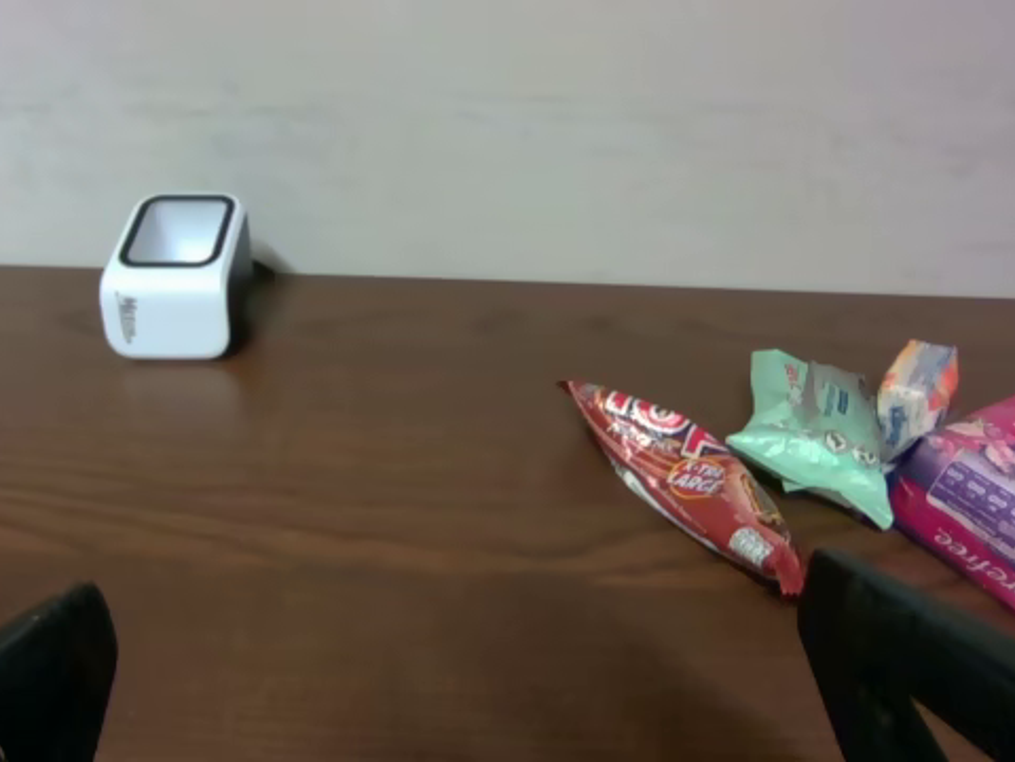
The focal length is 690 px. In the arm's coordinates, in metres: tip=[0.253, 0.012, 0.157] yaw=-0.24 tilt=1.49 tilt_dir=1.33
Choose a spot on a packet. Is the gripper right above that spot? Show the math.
Packet: pixel (679, 468)
Where the gripper would land: below the image
Offset right in the image ≈ 0.125 m
Offset up in the image ≈ 0.218 m
Image right, in the arm's axes = (cos(yaw), sin(yaw)) = (cos(-0.24), sin(-0.24)) = (0.971, -0.238)
Image up, in the arm's axes = (-sin(yaw), cos(yaw)) = (0.238, 0.971)
Move = offset right × image right + offset up × image up = 0.125 × (0.971, -0.238) + 0.218 × (0.238, 0.971) = (0.173, 0.182) m
New position = tip + move = (0.253, 0.012) + (0.173, 0.182) = (0.426, 0.194) m
Length of the move = √(0.173² + 0.182²) = 0.251 m
Lined up (within 0.02 m)? 0.251 ≥ 0.02, so no
